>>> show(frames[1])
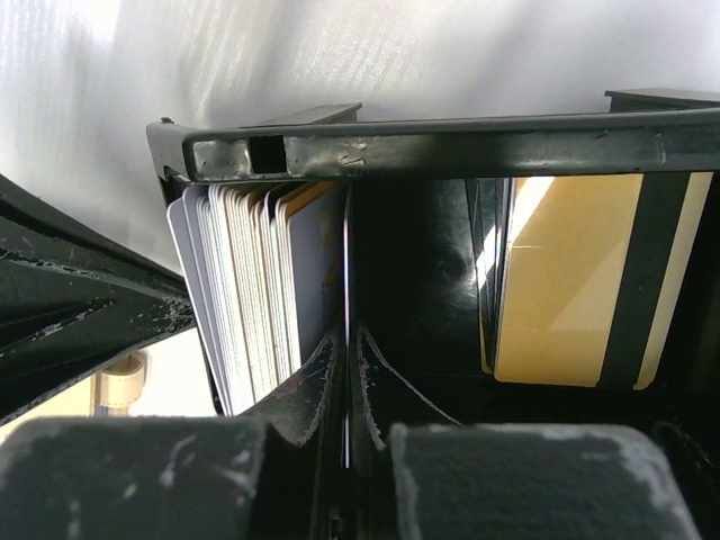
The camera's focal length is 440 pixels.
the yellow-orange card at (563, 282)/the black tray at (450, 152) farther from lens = The yellow-orange card.
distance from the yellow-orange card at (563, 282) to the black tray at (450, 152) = 79 mm.
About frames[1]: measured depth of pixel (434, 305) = 166 mm.
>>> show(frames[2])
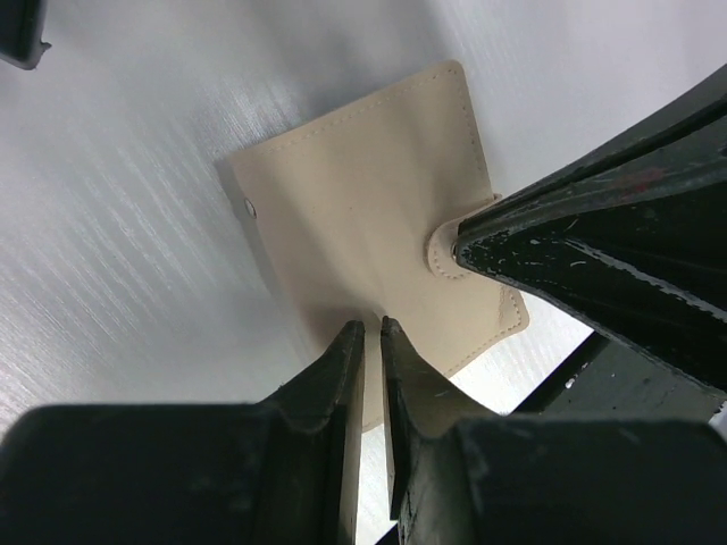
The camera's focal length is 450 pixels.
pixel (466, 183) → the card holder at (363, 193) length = 40 mm.
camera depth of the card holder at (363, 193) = 144 mm.
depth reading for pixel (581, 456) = 31 mm.
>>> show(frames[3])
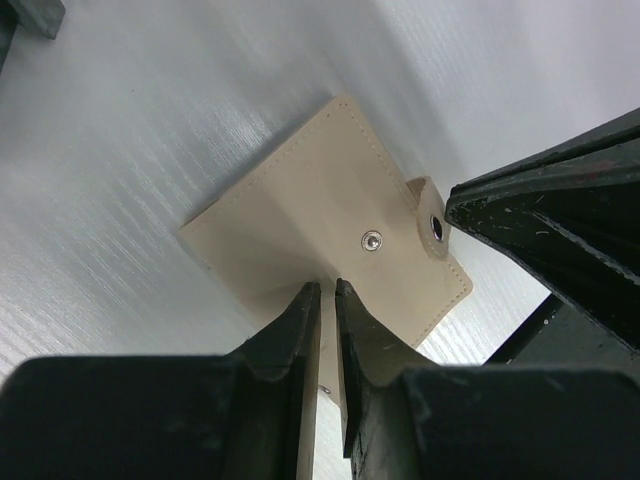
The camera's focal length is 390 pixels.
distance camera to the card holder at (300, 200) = 141 mm.
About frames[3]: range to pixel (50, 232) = 123 mm.
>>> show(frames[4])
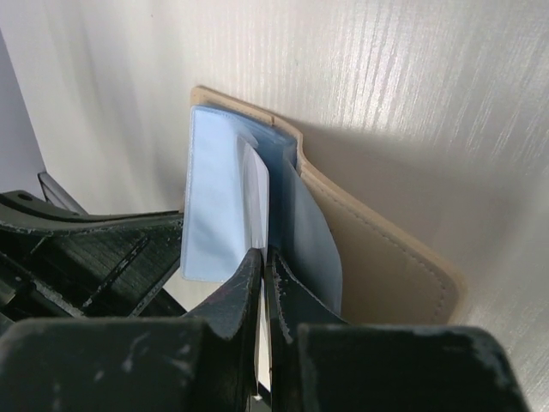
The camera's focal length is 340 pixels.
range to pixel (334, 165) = 127 mm.
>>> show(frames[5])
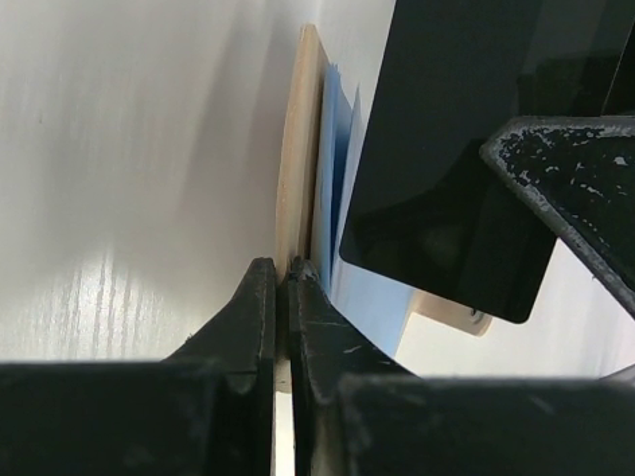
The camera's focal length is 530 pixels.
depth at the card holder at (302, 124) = 144 mm.
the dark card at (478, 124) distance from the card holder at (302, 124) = 46 mm.
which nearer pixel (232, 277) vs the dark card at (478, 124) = The dark card at (478, 124).
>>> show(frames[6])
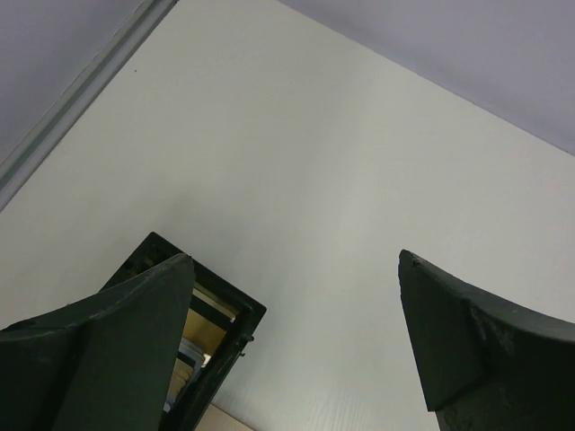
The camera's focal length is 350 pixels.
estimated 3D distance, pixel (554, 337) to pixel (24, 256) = 409 mm.
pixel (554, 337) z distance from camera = 62 mm.
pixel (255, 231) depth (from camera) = 408 mm.
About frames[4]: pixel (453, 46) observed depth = 87 mm.
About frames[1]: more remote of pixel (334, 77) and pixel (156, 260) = Pixel (156, 260).
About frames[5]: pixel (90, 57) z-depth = 138 mm.
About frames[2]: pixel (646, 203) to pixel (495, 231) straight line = 38 mm.
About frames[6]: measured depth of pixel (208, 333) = 335 mm.
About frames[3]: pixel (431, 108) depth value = 171 mm.
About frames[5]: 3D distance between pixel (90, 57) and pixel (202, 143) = 44 mm.
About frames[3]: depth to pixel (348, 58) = 152 mm.
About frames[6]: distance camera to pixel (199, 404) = 263 mm.
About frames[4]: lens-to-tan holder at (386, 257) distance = 123 mm.
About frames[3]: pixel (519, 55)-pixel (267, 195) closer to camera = Pixel (267, 195).
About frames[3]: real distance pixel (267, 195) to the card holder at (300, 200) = 12 mm.
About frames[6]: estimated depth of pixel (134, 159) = 401 mm.
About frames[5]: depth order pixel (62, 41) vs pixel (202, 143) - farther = Pixel (202, 143).
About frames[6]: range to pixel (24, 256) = 334 mm.
